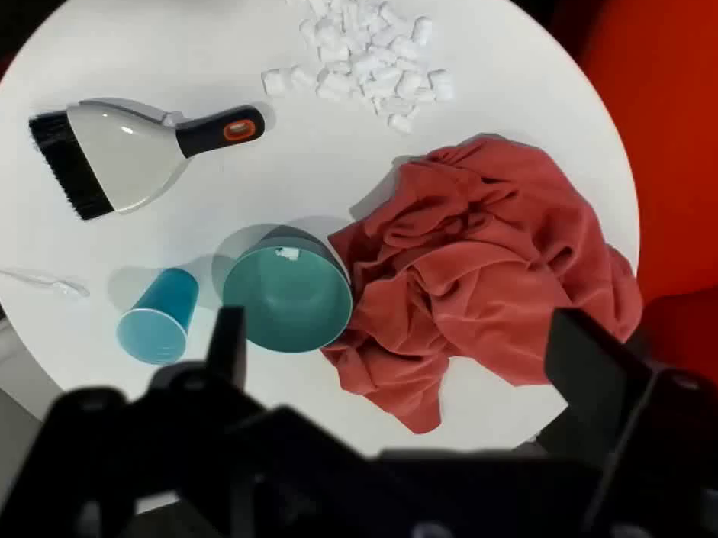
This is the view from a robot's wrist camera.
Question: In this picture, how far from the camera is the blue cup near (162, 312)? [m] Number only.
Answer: 0.699

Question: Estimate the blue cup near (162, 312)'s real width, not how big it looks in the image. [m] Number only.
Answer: 0.075

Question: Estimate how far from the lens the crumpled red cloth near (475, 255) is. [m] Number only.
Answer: 0.629

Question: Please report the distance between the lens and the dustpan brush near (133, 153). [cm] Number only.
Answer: 67.3

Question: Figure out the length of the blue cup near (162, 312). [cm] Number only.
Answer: 12.9

